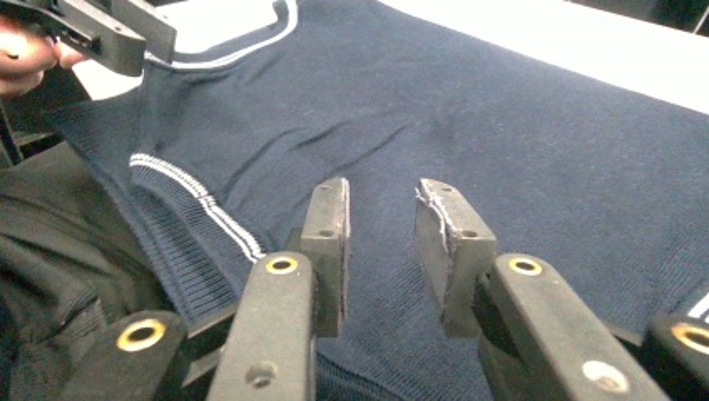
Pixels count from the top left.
- camera range to the spot at pixel (188, 246): 18 centimetres.
- measured depth of the spot at pixel (164, 181): 21 centimetres.
- how much farther the spot at pixel (470, 116) is than the spot at pixel (433, 239): 18 centimetres.
- the spot at pixel (614, 136) depth from viewpoint: 25 centimetres.
